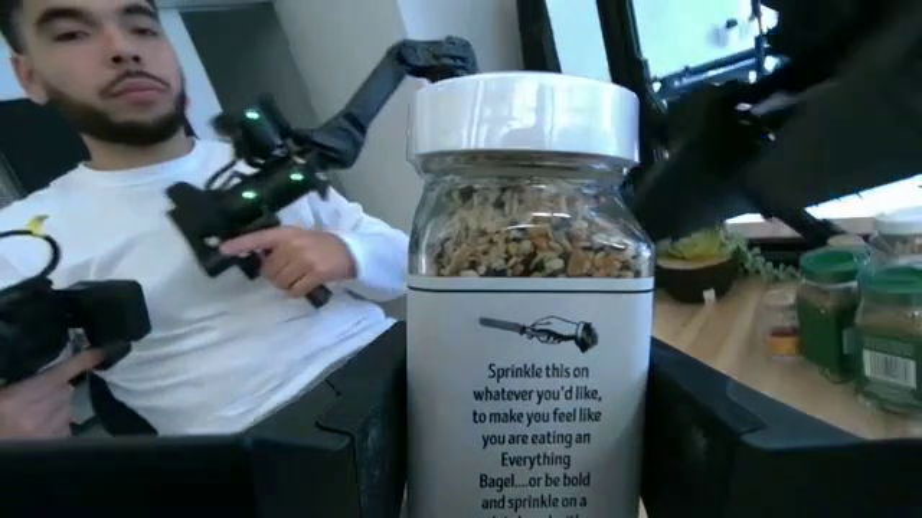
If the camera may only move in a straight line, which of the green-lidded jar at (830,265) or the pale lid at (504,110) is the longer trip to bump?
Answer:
the green-lidded jar
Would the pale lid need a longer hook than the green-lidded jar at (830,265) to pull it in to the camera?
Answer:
no
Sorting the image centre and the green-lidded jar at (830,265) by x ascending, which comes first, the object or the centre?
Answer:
the centre
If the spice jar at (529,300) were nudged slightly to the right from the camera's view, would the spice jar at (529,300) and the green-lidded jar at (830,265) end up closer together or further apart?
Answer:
closer together
